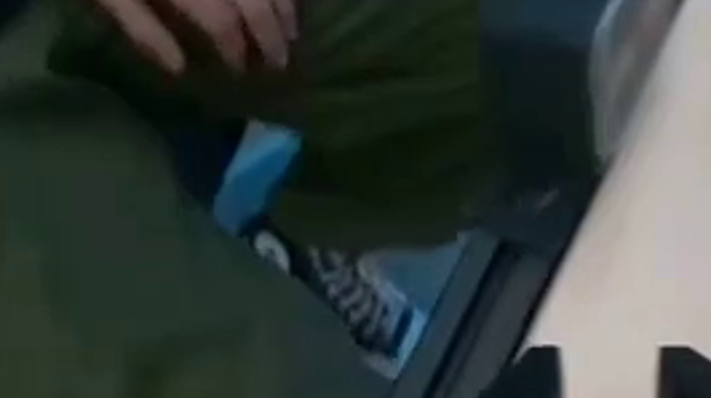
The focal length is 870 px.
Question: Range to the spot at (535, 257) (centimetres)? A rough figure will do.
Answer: 19 centimetres.

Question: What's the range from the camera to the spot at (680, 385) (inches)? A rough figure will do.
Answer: 3 inches.

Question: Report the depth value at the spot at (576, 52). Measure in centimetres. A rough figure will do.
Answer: 15 centimetres.

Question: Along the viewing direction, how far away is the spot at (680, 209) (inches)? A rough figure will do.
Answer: 8 inches.

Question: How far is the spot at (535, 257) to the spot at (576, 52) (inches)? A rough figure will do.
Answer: 2 inches.

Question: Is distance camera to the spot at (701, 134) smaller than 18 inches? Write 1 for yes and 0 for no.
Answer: 1

